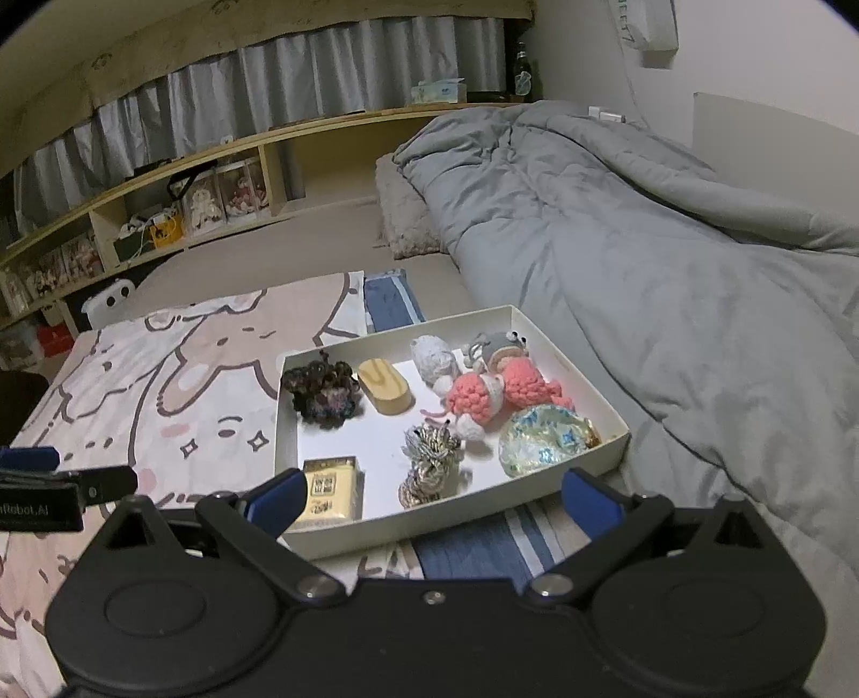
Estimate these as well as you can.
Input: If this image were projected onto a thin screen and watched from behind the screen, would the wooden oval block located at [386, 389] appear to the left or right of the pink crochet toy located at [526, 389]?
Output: right
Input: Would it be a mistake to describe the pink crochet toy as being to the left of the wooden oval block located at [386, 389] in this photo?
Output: yes
